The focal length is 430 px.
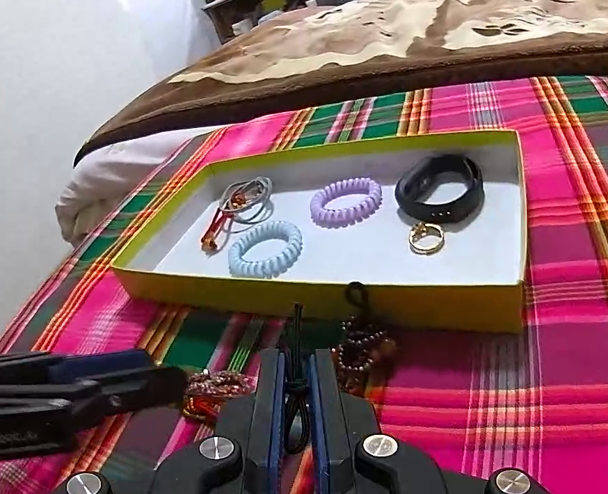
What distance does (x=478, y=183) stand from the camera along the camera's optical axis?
0.865 ft

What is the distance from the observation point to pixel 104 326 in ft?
0.991

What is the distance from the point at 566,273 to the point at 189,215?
30.8cm

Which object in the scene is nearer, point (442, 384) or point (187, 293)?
point (442, 384)

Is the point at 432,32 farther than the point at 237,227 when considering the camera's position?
Yes

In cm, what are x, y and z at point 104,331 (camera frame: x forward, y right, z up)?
(29.8, -15.3, -6.4)

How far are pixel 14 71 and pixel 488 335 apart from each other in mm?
1759

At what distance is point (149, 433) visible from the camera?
21.2 centimetres

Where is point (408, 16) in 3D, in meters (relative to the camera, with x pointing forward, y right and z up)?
(1.090, 0.307, 0.669)

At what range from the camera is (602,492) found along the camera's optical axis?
0.113 m

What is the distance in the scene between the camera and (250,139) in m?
0.505

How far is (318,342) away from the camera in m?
0.227

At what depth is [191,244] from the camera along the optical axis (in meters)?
0.354

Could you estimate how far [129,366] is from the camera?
8.70 inches

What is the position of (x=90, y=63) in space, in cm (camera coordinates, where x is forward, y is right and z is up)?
(161.6, -94.3, 82.4)

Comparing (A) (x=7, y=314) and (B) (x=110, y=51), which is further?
(B) (x=110, y=51)

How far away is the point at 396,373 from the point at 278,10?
272.1 cm

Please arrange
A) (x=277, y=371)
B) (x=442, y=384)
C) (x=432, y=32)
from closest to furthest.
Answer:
(x=277, y=371) < (x=442, y=384) < (x=432, y=32)

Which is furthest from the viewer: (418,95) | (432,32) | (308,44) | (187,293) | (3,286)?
(3,286)

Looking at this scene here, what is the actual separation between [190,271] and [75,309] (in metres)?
0.122

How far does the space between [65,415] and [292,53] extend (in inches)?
41.36

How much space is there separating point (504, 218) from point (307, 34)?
45.09 inches

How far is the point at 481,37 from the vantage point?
793 mm
